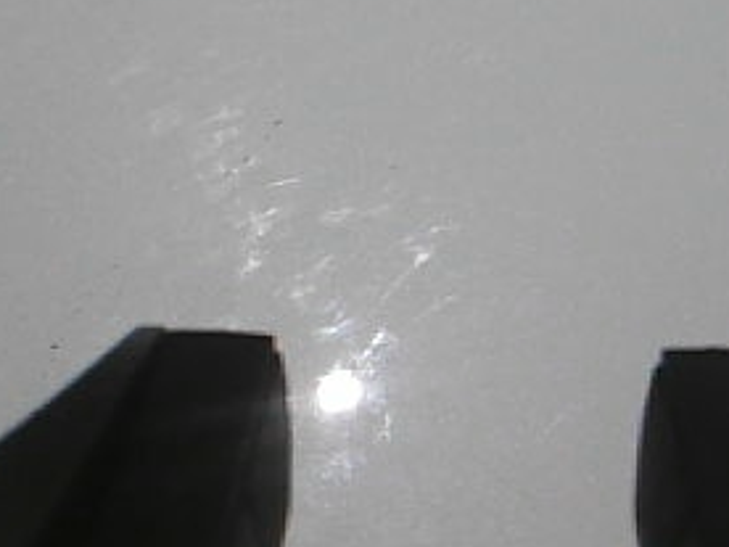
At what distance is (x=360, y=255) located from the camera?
386 millimetres

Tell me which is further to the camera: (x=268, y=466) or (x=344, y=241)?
(x=344, y=241)

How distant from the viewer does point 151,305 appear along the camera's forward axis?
38.2 centimetres

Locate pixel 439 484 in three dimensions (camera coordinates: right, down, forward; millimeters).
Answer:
(20, 54, 343)

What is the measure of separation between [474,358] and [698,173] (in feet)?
0.32

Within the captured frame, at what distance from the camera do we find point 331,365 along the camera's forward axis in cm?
36.5

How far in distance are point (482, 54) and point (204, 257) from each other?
0.12 m

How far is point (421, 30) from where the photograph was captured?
17.29 inches

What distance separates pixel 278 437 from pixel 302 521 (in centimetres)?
23.3

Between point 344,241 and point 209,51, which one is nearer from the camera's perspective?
point 344,241

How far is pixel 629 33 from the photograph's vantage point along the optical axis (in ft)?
1.42

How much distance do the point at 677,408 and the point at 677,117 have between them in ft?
1.05

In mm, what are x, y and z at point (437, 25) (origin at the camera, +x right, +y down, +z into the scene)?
(25, -85, 440)

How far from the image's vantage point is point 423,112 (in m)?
0.42

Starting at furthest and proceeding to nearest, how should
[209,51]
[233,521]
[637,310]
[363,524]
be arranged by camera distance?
[209,51] > [637,310] > [363,524] > [233,521]

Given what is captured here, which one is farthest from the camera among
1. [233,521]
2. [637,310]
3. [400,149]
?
[400,149]

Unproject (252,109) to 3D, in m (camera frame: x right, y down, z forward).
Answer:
(-0.037, -0.053, 0.424)

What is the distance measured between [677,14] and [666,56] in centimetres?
2.1

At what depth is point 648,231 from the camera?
15.08 inches

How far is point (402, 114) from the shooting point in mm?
417

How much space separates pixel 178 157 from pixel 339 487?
0.13 m

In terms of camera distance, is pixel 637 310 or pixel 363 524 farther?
pixel 637 310

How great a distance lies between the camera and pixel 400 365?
364mm
